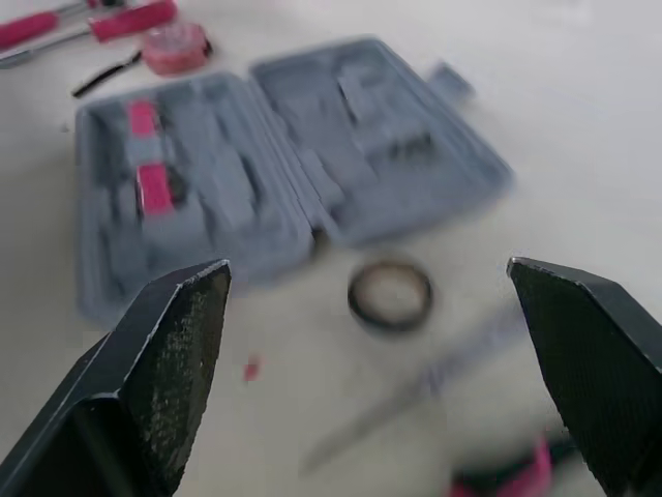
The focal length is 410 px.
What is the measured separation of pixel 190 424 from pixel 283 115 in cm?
27.4

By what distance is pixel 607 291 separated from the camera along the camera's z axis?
7.1cm

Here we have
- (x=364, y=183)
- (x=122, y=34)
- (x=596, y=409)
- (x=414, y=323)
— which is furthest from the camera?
(x=122, y=34)

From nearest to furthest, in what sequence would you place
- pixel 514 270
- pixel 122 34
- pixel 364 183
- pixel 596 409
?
pixel 596 409
pixel 514 270
pixel 364 183
pixel 122 34

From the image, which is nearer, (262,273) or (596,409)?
(596,409)

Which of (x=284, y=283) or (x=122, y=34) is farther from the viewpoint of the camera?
(x=122, y=34)

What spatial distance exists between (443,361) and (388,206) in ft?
0.328

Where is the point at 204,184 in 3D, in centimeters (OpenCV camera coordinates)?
(-8.3, -4.2, 26.7)

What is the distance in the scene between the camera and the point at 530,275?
9.3cm

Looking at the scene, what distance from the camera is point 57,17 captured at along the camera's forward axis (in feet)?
1.410

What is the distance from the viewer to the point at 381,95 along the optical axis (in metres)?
0.330

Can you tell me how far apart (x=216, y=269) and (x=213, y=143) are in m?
0.221

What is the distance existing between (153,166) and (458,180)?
0.666 ft

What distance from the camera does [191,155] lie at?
285 mm

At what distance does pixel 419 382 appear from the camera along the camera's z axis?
0.624 ft

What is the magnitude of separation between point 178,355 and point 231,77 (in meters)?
0.316

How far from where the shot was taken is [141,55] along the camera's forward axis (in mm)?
391

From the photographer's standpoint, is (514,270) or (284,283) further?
(284,283)

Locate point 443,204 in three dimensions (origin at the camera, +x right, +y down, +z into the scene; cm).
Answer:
(7.1, -2.8, 25.6)

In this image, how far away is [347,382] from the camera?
0.625 ft

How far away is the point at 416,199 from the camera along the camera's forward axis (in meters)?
0.259

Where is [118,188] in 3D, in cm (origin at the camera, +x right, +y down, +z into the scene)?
(-13.7, -3.9, 26.2)

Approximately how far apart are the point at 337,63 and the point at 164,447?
34.9 centimetres
